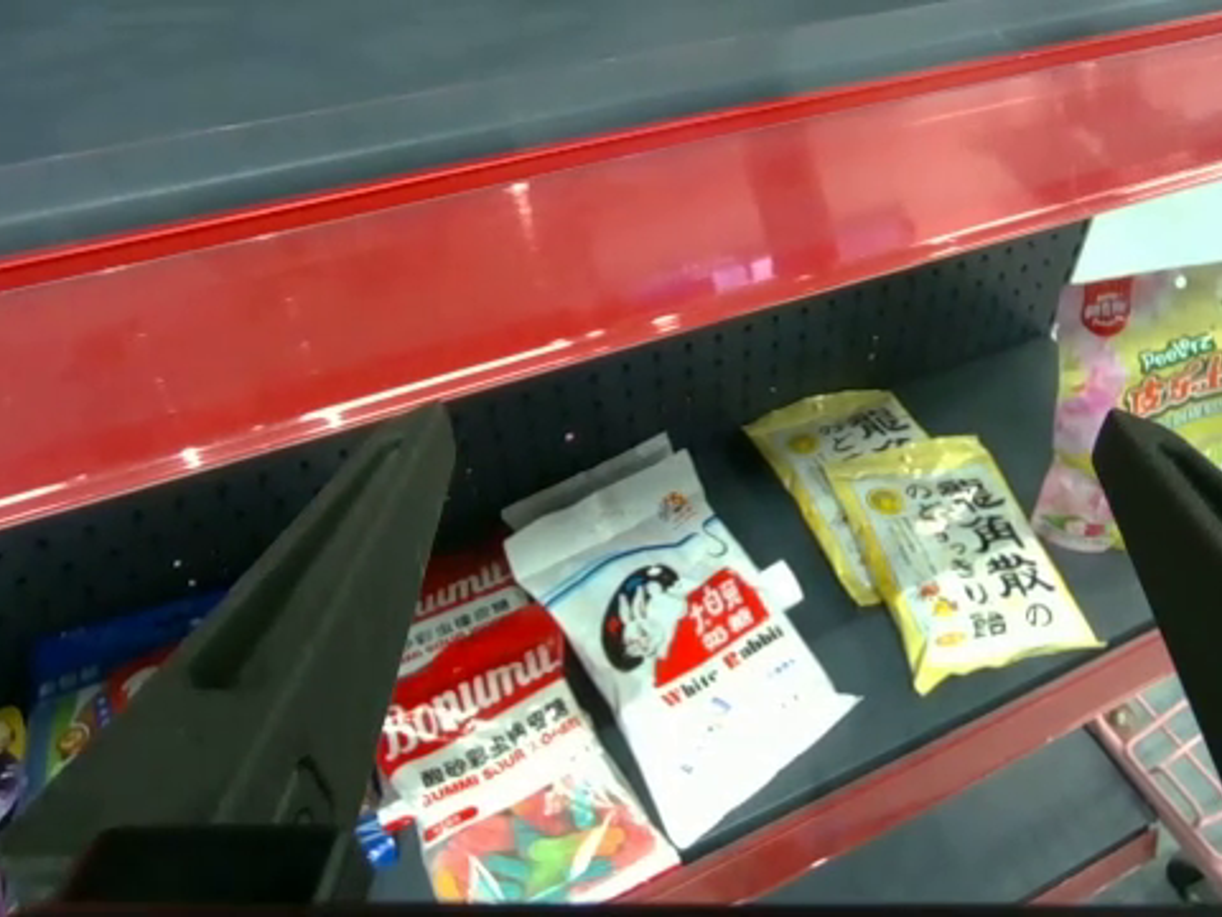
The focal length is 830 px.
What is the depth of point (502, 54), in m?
0.185
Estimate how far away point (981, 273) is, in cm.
70.3
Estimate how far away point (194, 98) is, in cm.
17.2
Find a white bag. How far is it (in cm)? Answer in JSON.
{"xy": [630, 561], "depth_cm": 54.5}
